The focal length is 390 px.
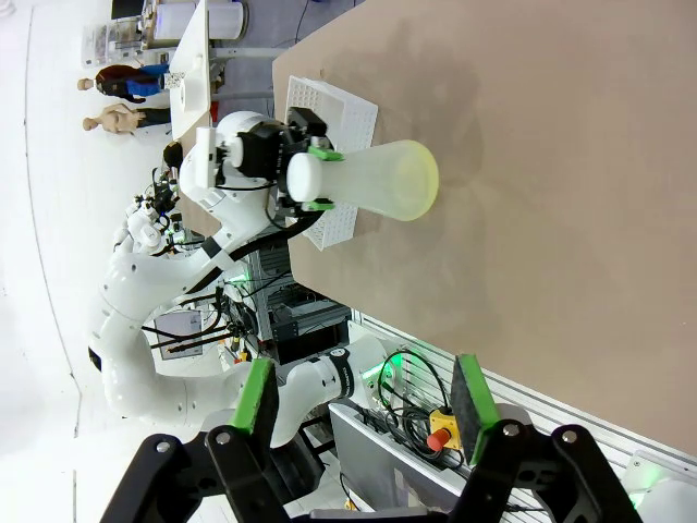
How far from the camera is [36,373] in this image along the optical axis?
3702mm

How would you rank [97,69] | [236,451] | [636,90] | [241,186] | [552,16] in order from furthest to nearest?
[97,69], [241,186], [552,16], [636,90], [236,451]

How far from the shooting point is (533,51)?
0.376 m

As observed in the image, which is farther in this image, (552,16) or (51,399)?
(51,399)

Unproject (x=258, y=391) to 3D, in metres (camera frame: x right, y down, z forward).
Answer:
(-0.029, 0.040, 0.119)

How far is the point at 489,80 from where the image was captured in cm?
43.8

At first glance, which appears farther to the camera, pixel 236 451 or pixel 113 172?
pixel 113 172

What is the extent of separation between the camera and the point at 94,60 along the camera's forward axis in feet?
10.531

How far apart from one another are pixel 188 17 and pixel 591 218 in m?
3.427

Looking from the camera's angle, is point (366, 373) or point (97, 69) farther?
point (97, 69)

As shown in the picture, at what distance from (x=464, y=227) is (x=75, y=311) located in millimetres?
4944

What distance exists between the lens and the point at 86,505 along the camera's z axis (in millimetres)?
2505

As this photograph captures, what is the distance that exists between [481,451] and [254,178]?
1.652ft

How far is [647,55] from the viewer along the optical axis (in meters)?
0.265

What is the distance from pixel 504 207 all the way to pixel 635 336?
0.225 metres

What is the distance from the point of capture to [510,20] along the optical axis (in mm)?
386

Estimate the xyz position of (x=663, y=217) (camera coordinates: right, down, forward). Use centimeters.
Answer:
(30.8, -4.8, 29.8)

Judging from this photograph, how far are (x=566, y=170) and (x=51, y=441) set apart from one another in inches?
196.09

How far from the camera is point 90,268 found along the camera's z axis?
4025 mm

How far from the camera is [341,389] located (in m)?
0.918

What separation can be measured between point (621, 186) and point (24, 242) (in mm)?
5066

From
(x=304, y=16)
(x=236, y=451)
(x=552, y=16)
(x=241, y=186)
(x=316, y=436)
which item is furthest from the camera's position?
(x=316, y=436)

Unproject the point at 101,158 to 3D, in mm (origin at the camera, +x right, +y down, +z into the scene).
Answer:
(-2871, -1253, 3829)
